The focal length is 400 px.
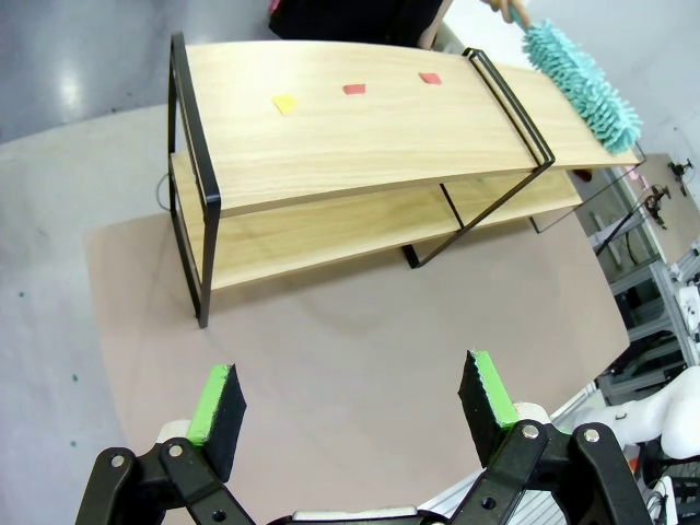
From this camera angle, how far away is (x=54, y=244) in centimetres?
121.4

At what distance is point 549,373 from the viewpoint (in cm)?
78.1

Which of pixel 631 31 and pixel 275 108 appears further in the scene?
pixel 631 31

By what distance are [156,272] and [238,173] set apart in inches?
14.14

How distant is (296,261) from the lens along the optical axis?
49.0 cm

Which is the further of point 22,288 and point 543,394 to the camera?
point 22,288

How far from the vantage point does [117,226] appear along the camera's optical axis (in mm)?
580

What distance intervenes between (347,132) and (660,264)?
1.881 meters

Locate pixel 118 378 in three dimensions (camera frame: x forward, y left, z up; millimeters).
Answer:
(497, 338, -161)

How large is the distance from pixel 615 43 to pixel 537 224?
196.1cm

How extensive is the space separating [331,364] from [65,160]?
1508 mm

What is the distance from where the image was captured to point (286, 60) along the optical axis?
368 millimetres

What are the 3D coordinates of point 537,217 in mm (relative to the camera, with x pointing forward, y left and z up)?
(955, -490, 134)

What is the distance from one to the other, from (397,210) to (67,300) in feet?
4.127

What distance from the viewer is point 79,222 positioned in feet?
4.208

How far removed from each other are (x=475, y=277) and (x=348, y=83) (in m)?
0.533

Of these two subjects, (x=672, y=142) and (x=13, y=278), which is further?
(x=672, y=142)

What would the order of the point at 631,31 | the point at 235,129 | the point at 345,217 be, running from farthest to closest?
the point at 631,31 > the point at 345,217 > the point at 235,129

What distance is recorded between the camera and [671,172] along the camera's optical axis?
1.879 meters

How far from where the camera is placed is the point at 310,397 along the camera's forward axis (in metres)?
0.592

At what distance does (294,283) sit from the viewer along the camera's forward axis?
0.655 m

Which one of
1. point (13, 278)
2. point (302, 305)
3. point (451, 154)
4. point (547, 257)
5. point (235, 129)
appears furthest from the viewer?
point (13, 278)

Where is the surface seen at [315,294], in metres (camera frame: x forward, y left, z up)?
(0.660, 0.058, -0.044)
